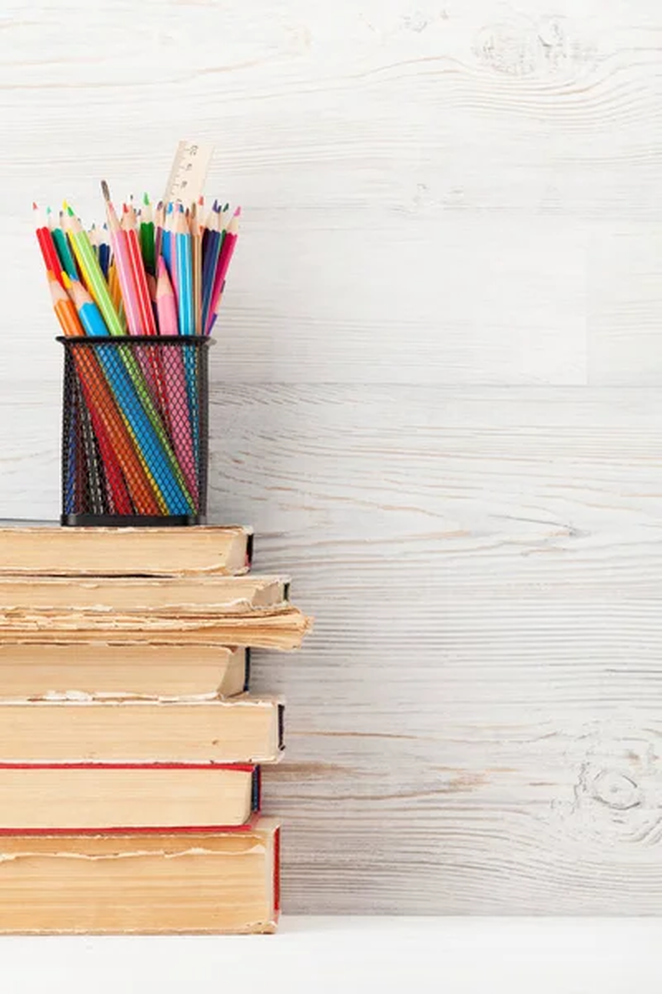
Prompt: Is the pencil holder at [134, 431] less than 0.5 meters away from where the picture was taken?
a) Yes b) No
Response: b)

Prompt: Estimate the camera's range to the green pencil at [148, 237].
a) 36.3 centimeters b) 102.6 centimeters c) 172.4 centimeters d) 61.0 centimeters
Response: b)

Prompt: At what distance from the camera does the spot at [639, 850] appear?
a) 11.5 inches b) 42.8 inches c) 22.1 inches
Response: b)

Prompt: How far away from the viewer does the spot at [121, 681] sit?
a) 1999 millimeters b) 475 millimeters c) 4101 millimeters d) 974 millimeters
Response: d)

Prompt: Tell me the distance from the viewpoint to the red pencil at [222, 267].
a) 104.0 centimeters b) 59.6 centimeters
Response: a)

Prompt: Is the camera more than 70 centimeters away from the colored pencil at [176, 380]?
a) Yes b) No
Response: a)

